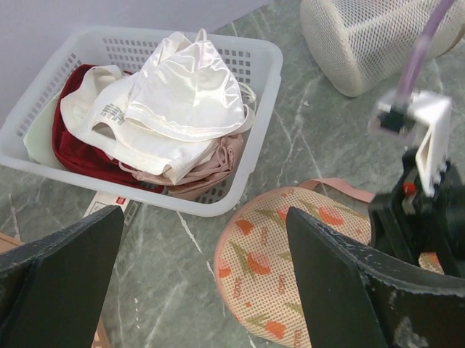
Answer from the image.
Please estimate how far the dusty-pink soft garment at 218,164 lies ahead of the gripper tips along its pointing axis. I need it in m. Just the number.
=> 0.190
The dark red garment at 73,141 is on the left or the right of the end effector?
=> left
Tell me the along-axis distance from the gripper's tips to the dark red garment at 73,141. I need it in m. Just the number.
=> 0.244
